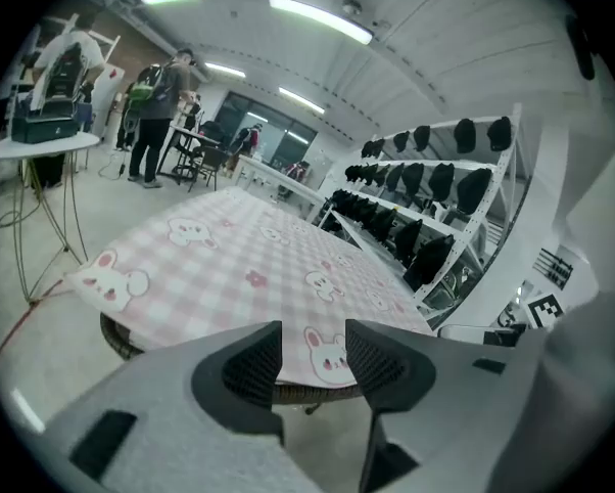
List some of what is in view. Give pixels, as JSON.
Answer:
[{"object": "table", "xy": [115, 340]}]

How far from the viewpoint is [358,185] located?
1.814 meters

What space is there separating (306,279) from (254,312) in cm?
13.9

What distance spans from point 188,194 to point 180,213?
2.044 metres

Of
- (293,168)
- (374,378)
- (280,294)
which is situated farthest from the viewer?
(293,168)

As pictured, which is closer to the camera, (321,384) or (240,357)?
(240,357)

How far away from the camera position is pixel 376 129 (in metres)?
2.881

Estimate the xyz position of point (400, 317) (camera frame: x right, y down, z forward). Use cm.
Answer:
(25.0, 19.2, 35.5)

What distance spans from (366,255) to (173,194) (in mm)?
2153

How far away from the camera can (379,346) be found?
2.41 inches

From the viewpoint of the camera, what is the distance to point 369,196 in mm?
1430

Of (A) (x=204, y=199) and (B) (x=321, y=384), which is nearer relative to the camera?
(B) (x=321, y=384)

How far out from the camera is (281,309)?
0.652 ft

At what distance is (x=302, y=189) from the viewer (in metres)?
1.242

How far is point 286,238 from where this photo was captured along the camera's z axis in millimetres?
411

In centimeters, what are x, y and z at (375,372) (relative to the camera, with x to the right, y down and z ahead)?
(3.4, 6.5, 6.2)

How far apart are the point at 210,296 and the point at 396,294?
550mm

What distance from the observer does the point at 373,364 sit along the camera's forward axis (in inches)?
2.54
